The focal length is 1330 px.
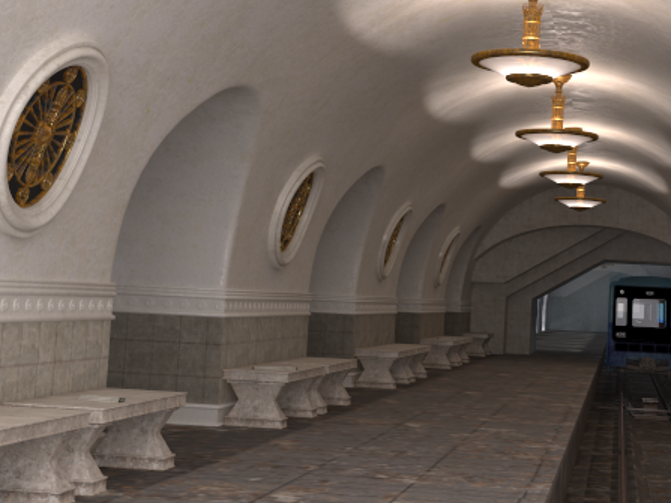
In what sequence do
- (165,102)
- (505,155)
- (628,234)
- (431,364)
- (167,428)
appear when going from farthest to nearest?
(628,234) → (431,364) → (505,155) → (167,428) → (165,102)

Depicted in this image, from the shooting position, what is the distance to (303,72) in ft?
38.0

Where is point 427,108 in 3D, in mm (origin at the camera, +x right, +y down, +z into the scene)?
(1093, -1703, 15832)

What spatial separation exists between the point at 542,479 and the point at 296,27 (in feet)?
13.0

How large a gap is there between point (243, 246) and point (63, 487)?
5.24 m

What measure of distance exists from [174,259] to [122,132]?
11.0 feet

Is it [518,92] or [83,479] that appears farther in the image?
[518,92]

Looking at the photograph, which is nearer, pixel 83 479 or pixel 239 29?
pixel 83 479

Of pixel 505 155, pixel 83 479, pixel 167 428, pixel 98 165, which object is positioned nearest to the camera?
pixel 83 479

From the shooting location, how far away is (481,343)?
30108 mm

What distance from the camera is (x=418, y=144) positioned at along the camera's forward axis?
56.9 feet

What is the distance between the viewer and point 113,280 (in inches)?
492

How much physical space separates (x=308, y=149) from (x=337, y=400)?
10.4 ft

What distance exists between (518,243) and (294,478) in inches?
889

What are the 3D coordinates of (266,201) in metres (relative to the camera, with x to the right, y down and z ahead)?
(-0.65, -0.48, 12.93)

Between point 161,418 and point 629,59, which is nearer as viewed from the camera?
point 161,418

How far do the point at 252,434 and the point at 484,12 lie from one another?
14.5 feet

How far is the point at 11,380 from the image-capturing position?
816cm

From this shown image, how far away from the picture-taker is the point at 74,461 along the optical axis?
8037mm

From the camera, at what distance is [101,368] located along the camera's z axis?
9497 mm

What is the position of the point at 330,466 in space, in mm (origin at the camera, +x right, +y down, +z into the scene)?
(-22, 1534, 9684)

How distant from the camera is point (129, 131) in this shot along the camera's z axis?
30.2 feet

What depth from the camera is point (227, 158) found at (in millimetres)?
11957
